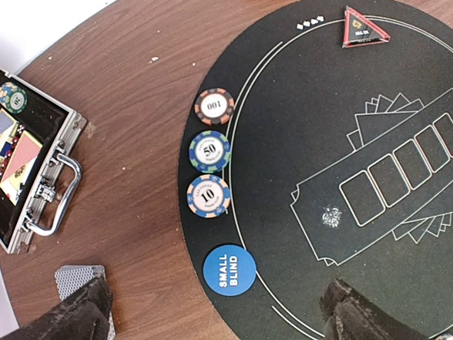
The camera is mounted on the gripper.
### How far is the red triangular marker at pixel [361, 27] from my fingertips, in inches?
roughly 13 in

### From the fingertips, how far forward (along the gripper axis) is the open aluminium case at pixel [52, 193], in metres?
roughly 0.16 m

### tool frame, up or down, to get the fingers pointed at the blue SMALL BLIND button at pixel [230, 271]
down

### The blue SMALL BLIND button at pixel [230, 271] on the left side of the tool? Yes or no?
no

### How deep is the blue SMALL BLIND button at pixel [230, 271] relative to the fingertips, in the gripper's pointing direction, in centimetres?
roughly 10 cm

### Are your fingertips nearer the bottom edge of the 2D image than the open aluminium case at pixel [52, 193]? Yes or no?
yes

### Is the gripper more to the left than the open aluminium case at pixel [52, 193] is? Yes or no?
no

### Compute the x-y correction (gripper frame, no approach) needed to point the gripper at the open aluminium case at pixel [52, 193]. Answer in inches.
8 in left, then 2 in down

